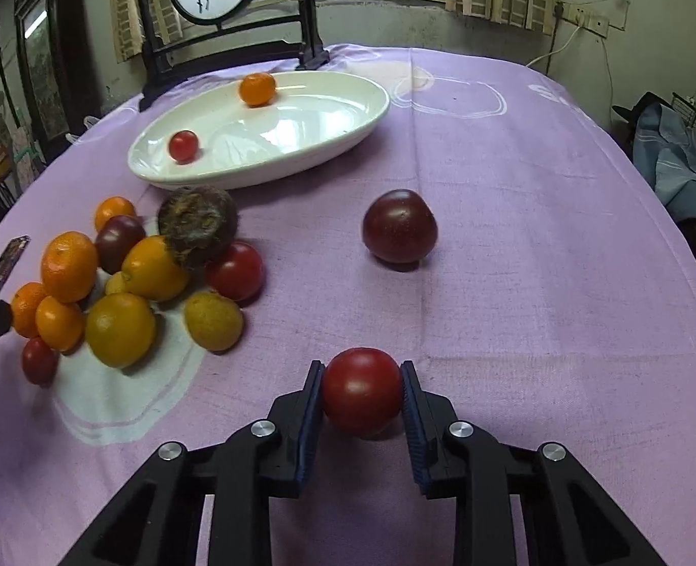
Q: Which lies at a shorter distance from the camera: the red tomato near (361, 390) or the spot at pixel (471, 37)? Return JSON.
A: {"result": "red tomato near (361, 390)"}
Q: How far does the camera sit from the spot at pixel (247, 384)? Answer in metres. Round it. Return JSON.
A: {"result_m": 0.13}
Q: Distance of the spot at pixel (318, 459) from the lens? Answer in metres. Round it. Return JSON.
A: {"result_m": 0.11}
